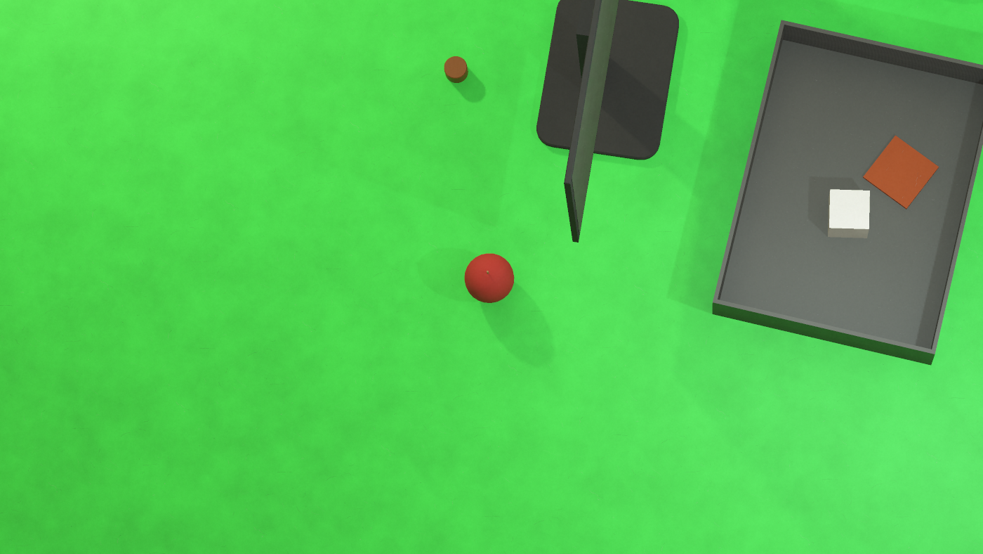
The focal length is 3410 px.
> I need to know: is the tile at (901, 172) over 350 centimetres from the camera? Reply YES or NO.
YES
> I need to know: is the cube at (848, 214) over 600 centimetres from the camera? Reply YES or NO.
NO
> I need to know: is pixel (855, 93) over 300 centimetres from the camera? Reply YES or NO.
YES
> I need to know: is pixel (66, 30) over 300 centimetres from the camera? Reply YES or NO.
YES
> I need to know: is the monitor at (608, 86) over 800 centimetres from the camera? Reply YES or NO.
NO
